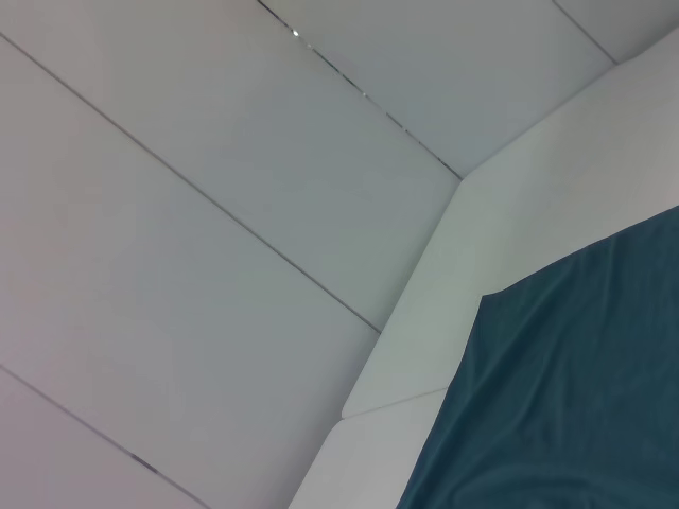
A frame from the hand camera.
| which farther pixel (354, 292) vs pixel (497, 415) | Pixel (354, 292) |
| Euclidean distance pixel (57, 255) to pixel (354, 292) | 52.4cm |
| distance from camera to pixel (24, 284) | 98.6cm |
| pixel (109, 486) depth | 96.3cm |
